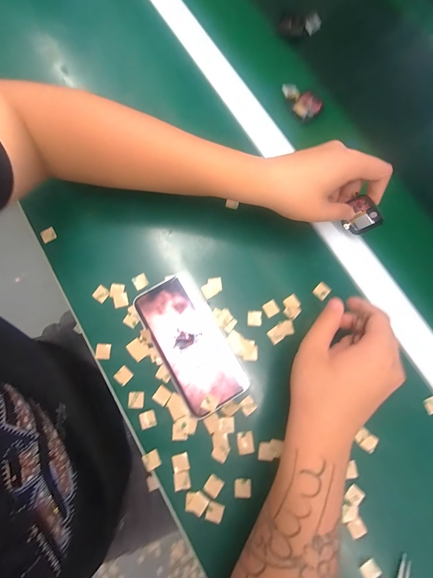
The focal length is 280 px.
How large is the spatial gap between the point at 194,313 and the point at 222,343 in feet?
0.151

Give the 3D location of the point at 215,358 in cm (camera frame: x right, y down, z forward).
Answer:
(-0.1, 7.3, 30.7)

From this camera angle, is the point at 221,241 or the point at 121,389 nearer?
the point at 121,389

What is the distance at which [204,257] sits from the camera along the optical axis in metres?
0.378

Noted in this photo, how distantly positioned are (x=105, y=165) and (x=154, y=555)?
117.3 centimetres

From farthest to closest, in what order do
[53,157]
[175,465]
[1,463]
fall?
[175,465]
[53,157]
[1,463]

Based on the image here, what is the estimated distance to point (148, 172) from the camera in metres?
0.275

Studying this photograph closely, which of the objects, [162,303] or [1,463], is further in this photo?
[162,303]

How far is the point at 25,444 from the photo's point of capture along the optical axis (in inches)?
9.24

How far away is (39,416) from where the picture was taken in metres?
0.252

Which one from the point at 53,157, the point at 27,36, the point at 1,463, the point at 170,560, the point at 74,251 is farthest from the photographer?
the point at 170,560

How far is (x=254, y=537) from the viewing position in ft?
0.824

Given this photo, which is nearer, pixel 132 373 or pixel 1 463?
pixel 1 463

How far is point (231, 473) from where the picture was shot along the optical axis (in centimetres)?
29.7

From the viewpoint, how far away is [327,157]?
0.257 metres

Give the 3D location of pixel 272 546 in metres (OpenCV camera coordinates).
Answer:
(0.044, 0.199, 0.232)

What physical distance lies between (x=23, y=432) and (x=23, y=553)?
0.076m

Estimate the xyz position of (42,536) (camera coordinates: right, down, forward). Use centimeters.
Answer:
(-13.2, 18.5, 22.1)

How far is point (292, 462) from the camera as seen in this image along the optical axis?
23.8 centimetres

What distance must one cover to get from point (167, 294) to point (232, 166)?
0.495ft

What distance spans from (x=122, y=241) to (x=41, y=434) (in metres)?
0.219

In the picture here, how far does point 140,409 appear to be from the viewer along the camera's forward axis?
11.80 inches

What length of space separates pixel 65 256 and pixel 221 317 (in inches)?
8.01
